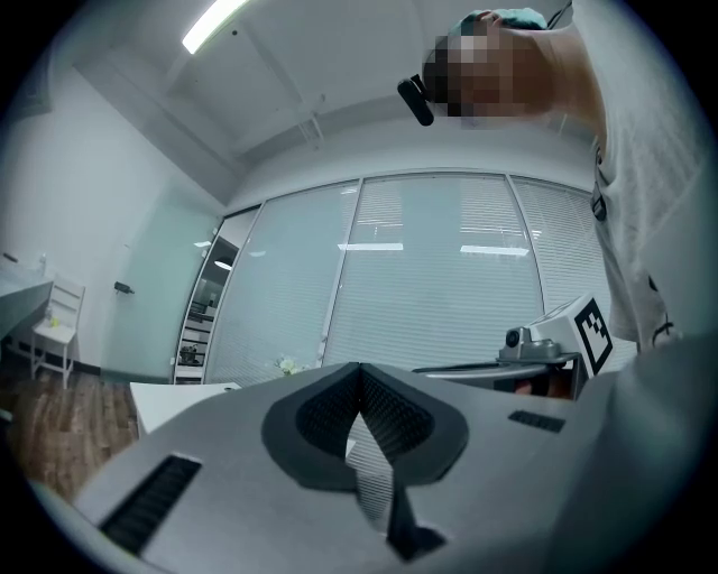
Prompt: Say whether the spot at (233, 294) is located less than 200 cm from the camera that shot this.
Response: yep

Prompt: From the camera's point of view, how much farther is the spot at (255, 185) than the spot at (330, 186)?
Response: 51 cm

Prompt: The spot at (304, 133) further away than the spot at (482, 173)?
Response: yep

Prompt: Does the camera see the spot at (410, 216) from a shorter distance than the spot at (342, 178)?
Response: yep

Prompt: Calculate the distance from the spot at (255, 185) to the spot at (410, 216).
Response: 203 cm

